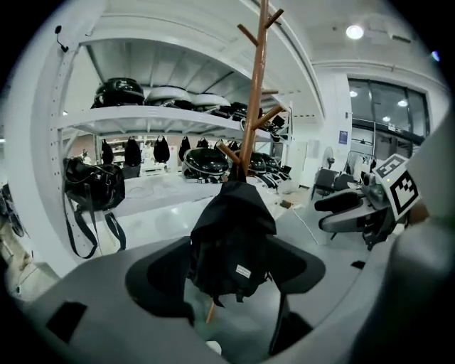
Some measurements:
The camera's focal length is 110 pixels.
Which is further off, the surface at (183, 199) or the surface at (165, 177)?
the surface at (165, 177)
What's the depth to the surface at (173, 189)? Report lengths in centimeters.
~61.8 cm
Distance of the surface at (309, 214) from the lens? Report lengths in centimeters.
~181.0 cm
